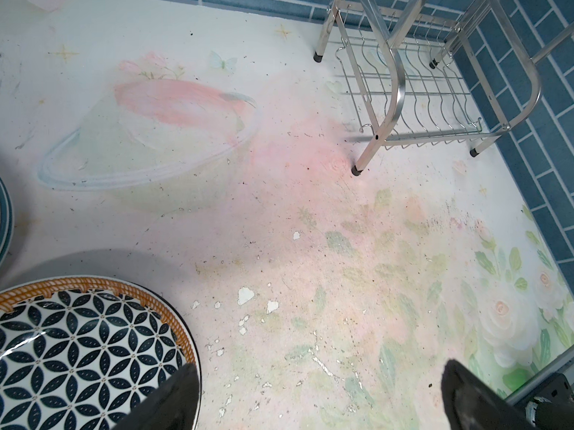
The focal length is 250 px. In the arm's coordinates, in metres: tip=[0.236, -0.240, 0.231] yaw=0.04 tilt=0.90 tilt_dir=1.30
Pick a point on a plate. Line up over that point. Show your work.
Plate: pixel (81, 343)
Where the gripper would land: (251, 340)
Gap right in the image ≈ -0.154 m
Gap up in the image ≈ 0.001 m
Image right, in the arm's axes = (cos(yaw), sin(yaw)) = (cos(0.04), sin(0.04)) = (0.999, 0.040)
Image up, in the arm's axes = (-sin(yaw), cos(yaw)) = (-0.040, 0.999)
Move = gap right × image right + gap up × image up = -0.154 × (0.999, 0.040) + 0.001 × (-0.040, 0.999) = (-0.154, -0.005) m
Goal = tip + move = (0.236, -0.240) + (-0.154, -0.005) = (0.082, -0.245) m
Distance to move = √((-0.154)² + (-0.005)²) = 0.154 m
Lined up before moving (within 0.02 m)? 0.154 ≥ 0.02, so no
